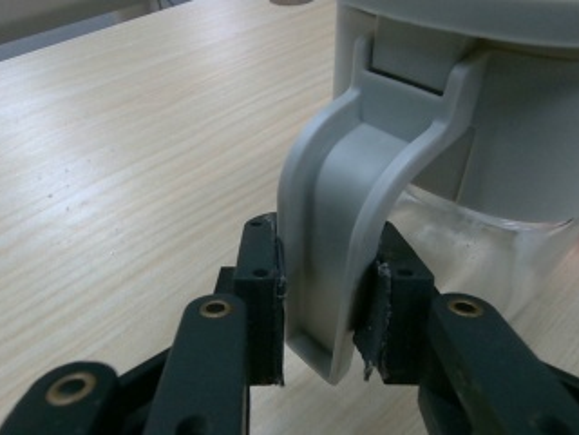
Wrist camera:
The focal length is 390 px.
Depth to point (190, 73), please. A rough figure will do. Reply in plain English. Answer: Looks like 298 mm.
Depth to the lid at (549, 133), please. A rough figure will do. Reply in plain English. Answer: Looks like 64 mm.
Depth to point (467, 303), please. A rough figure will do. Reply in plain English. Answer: Looks like 70 mm.
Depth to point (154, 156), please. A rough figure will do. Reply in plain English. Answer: Looks like 221 mm.
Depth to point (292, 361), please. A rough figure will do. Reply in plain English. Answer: Looks like 120 mm.
